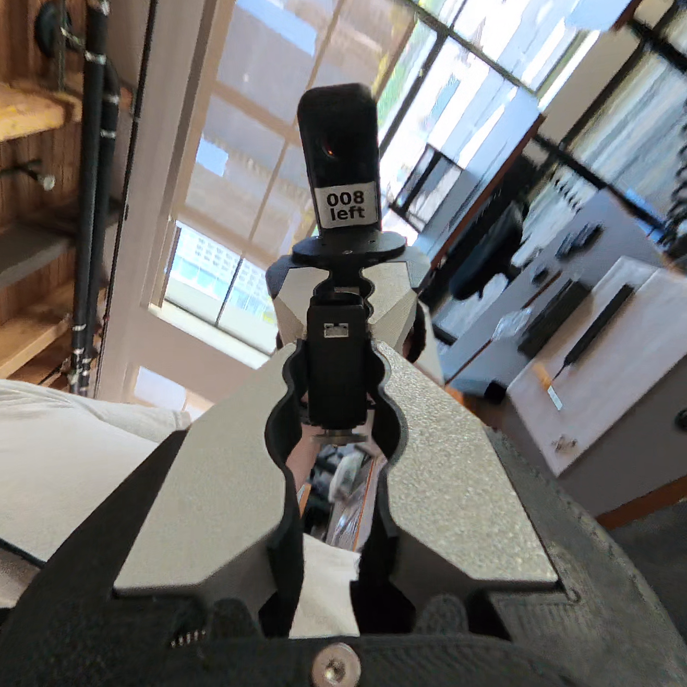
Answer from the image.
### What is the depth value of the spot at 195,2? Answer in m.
~3.28 m.

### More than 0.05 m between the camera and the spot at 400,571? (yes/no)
Yes.

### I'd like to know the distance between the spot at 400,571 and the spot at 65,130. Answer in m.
~4.46 m.

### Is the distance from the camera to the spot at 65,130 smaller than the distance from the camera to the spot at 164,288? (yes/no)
Yes.

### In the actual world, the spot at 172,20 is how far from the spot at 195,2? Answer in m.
~0.23 m.

